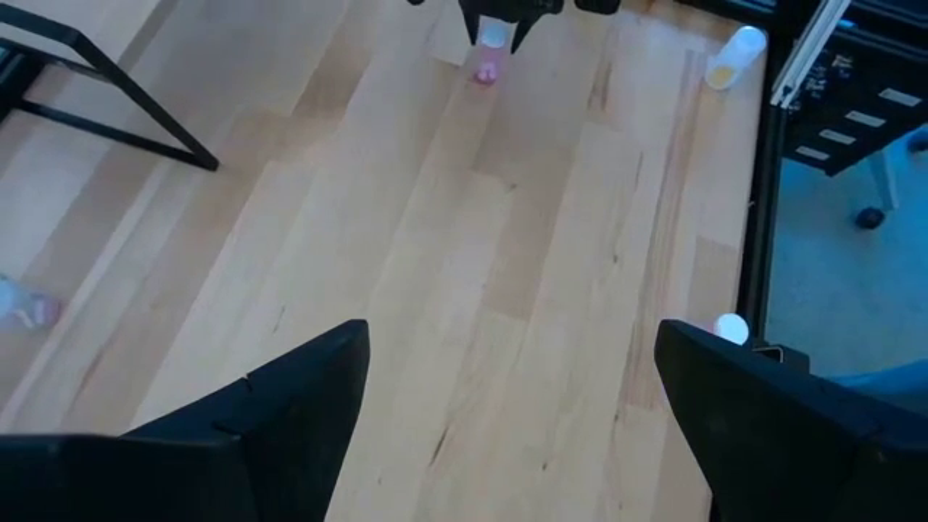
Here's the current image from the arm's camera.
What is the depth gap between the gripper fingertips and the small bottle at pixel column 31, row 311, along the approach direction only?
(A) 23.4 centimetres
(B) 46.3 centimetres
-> A
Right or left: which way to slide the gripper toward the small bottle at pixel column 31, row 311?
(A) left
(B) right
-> A
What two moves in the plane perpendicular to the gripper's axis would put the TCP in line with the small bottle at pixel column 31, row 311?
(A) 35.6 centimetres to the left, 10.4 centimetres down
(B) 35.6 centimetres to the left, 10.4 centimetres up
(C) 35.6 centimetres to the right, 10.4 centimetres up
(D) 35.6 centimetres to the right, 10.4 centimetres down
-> A
